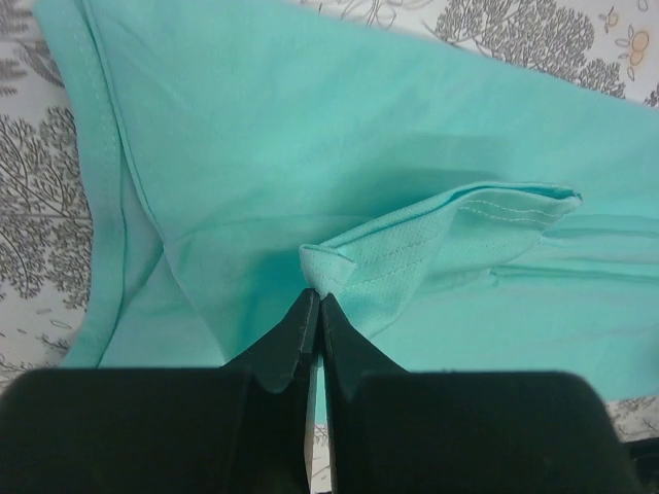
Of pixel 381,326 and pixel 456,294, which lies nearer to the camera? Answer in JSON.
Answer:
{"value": "pixel 381,326"}
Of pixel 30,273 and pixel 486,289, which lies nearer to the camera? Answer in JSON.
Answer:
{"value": "pixel 30,273"}
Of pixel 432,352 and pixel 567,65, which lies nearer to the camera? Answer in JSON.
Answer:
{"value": "pixel 567,65"}
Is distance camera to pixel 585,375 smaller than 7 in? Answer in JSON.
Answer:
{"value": false}
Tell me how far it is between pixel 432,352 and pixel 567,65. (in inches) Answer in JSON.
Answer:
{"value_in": 7.0}
